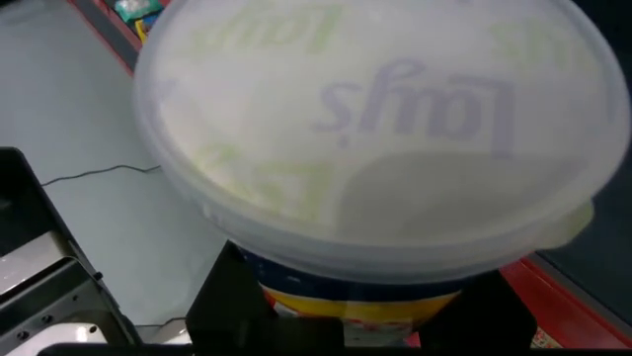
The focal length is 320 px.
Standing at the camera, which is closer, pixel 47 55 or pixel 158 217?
pixel 158 217

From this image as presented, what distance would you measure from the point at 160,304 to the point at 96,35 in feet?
4.89

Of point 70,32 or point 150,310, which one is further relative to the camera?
point 70,32

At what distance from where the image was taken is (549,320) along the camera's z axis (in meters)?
0.23

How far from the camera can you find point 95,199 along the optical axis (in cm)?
131.5

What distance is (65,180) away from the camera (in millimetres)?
1366

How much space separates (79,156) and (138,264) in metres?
0.61

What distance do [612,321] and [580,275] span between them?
0.03 meters

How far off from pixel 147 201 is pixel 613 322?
4.533ft

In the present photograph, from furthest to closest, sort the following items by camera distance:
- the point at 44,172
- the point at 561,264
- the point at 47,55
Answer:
1. the point at 47,55
2. the point at 44,172
3. the point at 561,264

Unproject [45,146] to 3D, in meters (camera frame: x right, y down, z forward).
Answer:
(-1.207, -0.140, 1.449)

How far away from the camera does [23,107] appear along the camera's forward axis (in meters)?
1.56

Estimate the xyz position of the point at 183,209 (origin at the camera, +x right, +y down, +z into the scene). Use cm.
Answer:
(-51.1, 12.1, 125.8)

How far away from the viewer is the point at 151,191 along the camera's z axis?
130.9 cm

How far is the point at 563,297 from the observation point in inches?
8.70

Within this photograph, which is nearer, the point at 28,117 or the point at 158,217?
the point at 158,217

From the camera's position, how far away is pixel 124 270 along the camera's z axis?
117.1cm

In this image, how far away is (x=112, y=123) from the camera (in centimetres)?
147.8

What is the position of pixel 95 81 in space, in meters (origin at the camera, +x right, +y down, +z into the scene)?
(-1.089, -0.478, 1.600)

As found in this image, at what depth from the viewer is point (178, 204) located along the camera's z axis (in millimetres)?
1271

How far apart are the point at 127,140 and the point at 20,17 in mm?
1247

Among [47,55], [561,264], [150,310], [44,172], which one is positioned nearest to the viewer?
[561,264]

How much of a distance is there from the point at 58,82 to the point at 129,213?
89.6 cm
